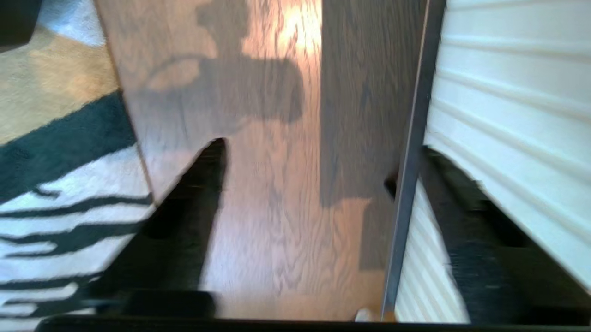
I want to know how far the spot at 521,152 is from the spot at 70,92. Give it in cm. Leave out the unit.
59.1
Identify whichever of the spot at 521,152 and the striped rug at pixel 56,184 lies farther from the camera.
striped rug at pixel 56,184
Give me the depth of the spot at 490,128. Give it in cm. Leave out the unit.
26.3
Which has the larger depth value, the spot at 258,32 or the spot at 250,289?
spot at 250,289
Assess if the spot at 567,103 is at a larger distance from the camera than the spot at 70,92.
No
